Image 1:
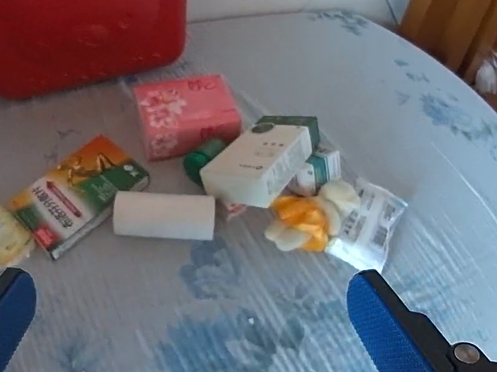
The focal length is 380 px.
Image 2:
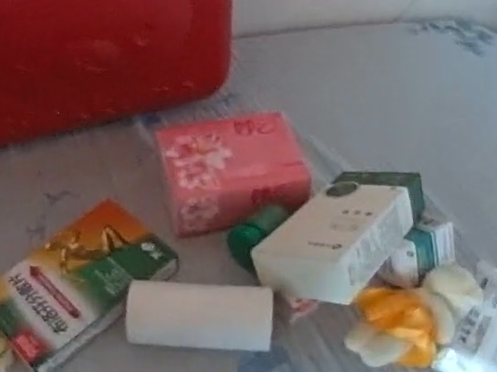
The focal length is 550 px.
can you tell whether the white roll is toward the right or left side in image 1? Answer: Left
